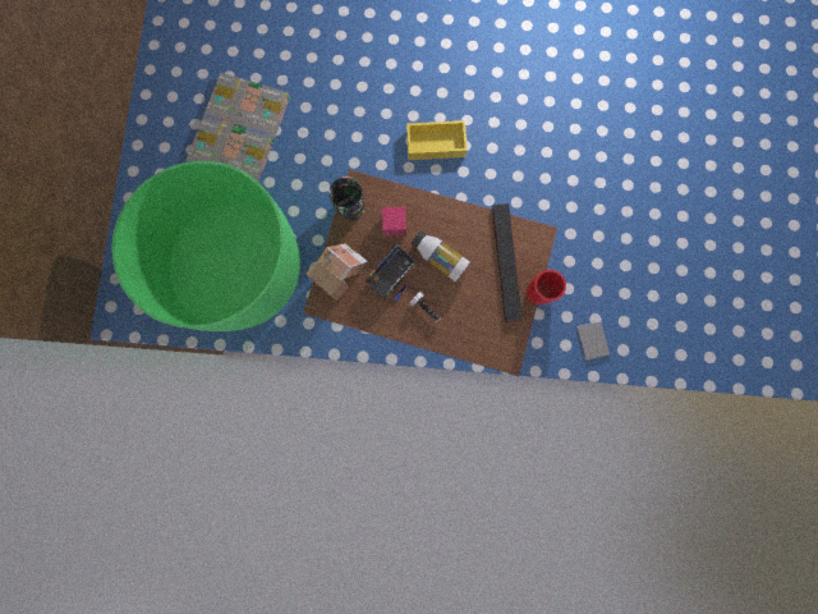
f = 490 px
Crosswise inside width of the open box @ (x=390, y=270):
4.0 centimetres
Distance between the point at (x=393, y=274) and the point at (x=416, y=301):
7.1 centimetres
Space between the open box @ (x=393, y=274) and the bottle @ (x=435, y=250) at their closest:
1.5 centimetres
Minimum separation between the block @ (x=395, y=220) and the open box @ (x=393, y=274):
2.5 centimetres
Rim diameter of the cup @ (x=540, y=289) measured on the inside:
4.5 centimetres
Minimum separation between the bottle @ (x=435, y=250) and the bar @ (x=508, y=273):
5.4 centimetres
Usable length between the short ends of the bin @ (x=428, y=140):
9.7 centimetres
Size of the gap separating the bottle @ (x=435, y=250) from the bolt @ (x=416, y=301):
5.1 centimetres
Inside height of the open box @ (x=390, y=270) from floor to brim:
3.1 centimetres
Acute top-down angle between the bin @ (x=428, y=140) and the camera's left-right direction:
3 degrees
